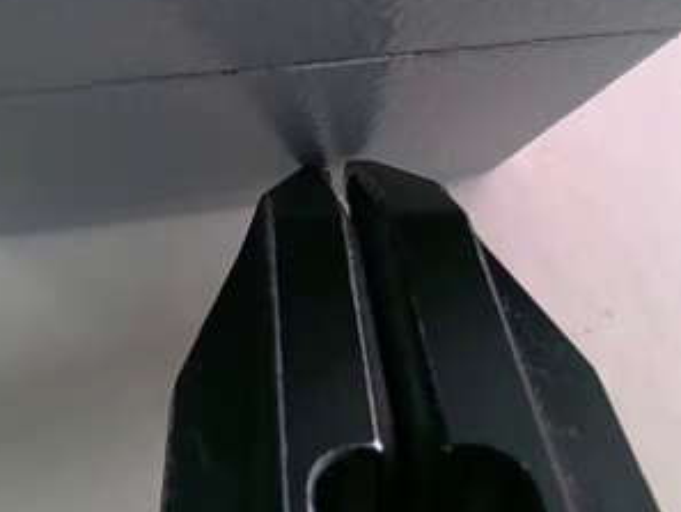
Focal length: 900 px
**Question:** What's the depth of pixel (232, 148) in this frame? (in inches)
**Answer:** 3.5 inches from the camera.

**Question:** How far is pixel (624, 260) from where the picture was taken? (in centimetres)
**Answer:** The camera is 12.7 centimetres from pixel (624, 260).

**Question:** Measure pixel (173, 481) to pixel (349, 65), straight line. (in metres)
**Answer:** Around 0.036 metres.

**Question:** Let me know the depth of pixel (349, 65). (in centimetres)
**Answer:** Roughly 7.6 centimetres from the viewpoint.

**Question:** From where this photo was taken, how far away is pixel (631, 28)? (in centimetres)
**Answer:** That's 8.2 centimetres.

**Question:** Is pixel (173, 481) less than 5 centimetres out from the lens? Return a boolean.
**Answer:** false

